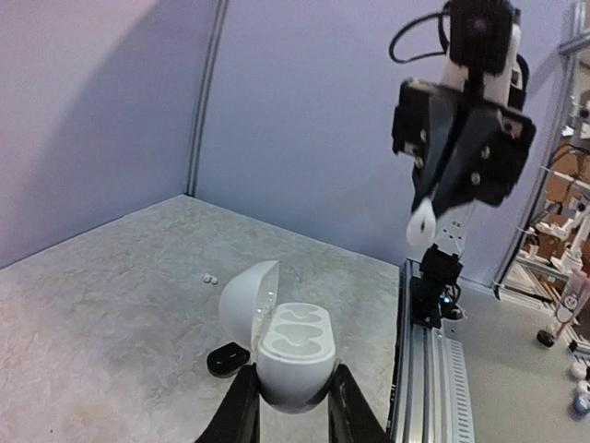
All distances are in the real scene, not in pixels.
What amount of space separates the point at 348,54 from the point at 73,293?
33.09 inches

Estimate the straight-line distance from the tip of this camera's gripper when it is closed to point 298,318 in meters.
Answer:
0.021

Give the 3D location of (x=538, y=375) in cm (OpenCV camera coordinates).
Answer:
(51.0, 32.7, 45.4)

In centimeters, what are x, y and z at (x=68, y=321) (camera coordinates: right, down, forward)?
(-34.4, 16.0, 38.0)

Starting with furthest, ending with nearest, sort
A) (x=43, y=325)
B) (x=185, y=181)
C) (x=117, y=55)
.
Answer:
(x=185, y=181) → (x=117, y=55) → (x=43, y=325)

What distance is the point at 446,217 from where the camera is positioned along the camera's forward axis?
0.566 meters

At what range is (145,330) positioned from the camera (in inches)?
16.56

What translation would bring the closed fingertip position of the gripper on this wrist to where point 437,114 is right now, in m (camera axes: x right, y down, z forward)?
(0.083, -0.112, 0.070)

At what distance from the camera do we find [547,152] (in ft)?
2.090

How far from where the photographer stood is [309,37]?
78.1cm

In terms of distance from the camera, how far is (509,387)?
0.425m

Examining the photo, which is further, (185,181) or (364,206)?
(185,181)

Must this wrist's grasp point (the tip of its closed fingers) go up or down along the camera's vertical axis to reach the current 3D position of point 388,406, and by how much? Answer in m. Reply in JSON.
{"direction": "down", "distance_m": 0.219}

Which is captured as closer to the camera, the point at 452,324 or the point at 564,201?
the point at 452,324

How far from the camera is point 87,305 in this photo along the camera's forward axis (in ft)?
1.393

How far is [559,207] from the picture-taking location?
2.200 feet

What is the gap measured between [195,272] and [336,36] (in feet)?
2.290

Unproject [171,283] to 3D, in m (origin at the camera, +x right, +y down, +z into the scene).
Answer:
(-0.223, 0.123, 0.545)

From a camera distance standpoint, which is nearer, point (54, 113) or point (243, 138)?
point (54, 113)

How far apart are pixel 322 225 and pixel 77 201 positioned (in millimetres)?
660

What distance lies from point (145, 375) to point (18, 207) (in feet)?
1.378

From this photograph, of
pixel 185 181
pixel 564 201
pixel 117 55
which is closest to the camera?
pixel 117 55

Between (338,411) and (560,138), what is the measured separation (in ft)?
3.036

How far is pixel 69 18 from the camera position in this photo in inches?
16.25

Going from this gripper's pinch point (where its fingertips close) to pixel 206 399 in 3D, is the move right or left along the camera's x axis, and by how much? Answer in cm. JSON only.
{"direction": "left", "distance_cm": 11.0}

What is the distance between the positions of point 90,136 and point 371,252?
0.796 metres

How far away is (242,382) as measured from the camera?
8.0 cm
